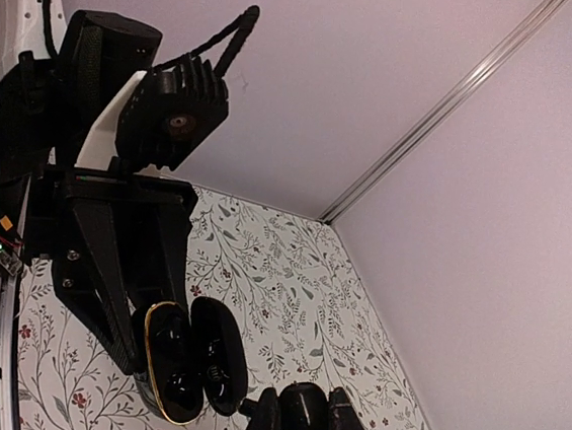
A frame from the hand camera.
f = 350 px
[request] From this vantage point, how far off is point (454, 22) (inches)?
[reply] 23.3 inches.
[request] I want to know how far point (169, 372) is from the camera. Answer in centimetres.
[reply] Looks like 12.4 centimetres.
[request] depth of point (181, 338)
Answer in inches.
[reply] I'd estimate 5.0 inches.
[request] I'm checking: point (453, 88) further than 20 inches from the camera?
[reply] Yes.
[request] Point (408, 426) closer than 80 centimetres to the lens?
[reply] Yes.
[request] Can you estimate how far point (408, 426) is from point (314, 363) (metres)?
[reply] Looks like 0.256 metres.
